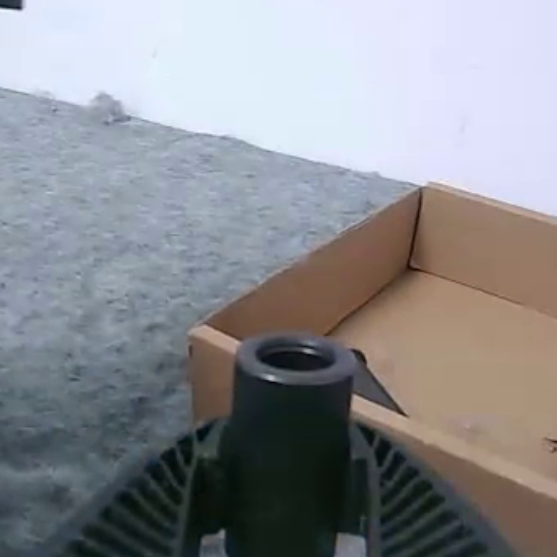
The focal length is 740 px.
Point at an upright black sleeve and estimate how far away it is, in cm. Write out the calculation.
Position in the image: (287, 449)
Edge pixels: (218, 453), (349, 462)
Size in pixels = √((349 - 218)² + (462 - 453)²) = 131 px
Physical size ≈ 2.0 cm
Distance from the camera = focal length · physical size / size in pixels = 740 · 2.0 / 131 = 11.3 cm
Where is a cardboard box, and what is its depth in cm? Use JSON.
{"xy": [282, 300], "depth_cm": 24.6}
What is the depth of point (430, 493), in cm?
9.8
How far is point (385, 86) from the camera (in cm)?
44.3
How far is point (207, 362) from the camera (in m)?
0.206
